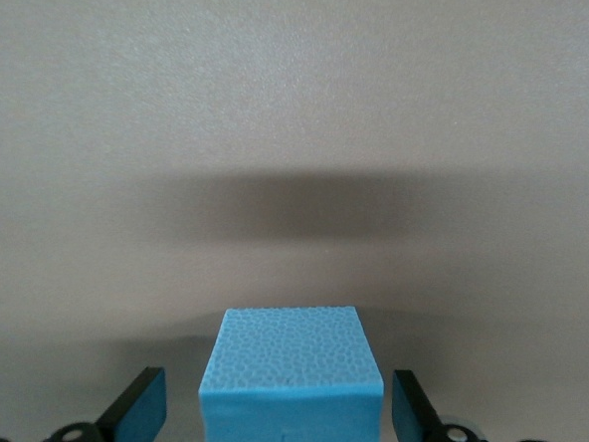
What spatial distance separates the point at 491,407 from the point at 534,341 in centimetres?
4.3

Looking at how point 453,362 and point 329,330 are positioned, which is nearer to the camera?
point 329,330

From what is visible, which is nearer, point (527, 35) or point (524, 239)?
point (527, 35)

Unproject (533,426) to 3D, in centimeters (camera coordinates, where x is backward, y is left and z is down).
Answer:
(-20.4, -13.2, 11.3)

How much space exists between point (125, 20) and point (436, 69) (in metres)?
0.122

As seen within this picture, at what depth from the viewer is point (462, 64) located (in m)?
0.156

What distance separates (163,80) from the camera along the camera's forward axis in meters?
0.152

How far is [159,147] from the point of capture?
0.158 meters

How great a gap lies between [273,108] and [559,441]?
23.5 centimetres

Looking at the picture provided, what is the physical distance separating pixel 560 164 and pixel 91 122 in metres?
0.201

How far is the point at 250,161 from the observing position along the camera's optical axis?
0.529ft

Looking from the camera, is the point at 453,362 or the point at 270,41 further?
the point at 453,362

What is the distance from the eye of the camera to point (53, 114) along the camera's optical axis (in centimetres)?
15.3

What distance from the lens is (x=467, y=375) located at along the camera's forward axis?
7.63 inches

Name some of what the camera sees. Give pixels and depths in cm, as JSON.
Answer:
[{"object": "blue block", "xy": [292, 387], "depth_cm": 12.4}]

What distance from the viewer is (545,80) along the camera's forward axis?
0.524ft

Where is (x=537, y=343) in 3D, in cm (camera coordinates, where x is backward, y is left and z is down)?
(-19.1, -12.5, 6.3)

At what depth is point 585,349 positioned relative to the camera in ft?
0.635
